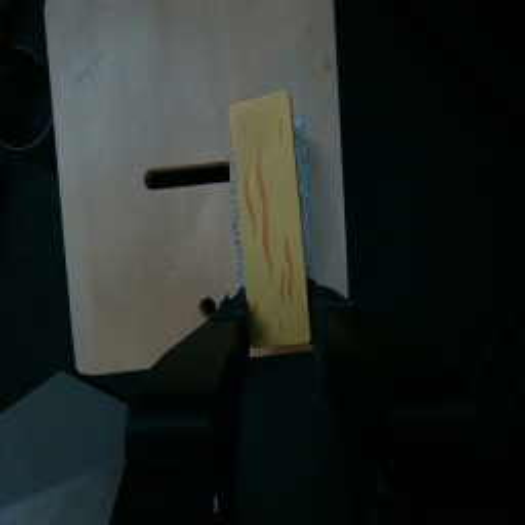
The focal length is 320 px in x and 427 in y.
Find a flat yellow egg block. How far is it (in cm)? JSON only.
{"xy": [271, 216], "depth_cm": 12.3}
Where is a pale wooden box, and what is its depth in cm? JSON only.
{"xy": [195, 175], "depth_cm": 17.8}
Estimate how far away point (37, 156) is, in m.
0.26
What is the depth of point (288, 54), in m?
0.16
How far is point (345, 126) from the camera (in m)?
0.29
